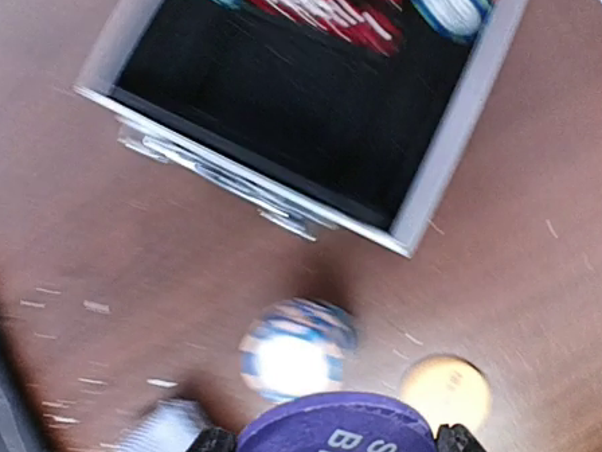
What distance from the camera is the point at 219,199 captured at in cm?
26.5

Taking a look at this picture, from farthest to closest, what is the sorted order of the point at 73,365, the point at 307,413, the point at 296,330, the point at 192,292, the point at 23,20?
the point at 23,20
the point at 73,365
the point at 192,292
the point at 296,330
the point at 307,413

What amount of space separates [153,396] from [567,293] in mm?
258

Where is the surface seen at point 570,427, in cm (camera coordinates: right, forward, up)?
(15.4, 21.6, -11.9)

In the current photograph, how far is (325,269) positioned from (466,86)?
122mm

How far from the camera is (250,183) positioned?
22.1 cm

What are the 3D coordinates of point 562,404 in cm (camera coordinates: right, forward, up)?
(14.7, 21.8, -10.4)

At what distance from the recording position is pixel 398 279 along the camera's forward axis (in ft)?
0.790

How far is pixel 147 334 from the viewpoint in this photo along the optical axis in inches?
10.81

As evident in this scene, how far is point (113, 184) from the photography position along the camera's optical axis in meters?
0.282

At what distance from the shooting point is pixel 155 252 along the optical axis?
0.274 meters

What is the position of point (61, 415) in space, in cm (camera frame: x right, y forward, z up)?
(-18.1, 29.3, -14.3)

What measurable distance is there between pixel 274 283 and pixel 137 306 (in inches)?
3.68

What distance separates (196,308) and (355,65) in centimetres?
16.7

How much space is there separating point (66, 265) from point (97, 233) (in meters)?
0.037

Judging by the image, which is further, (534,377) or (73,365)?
(73,365)

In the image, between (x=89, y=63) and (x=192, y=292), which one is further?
(x=89, y=63)

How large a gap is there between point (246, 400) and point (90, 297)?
12.5 cm

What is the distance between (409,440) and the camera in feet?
0.283

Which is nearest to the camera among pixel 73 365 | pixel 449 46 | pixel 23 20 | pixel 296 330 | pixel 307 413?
pixel 307 413

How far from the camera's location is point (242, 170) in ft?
0.719

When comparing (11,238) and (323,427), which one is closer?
(323,427)

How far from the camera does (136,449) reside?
245mm
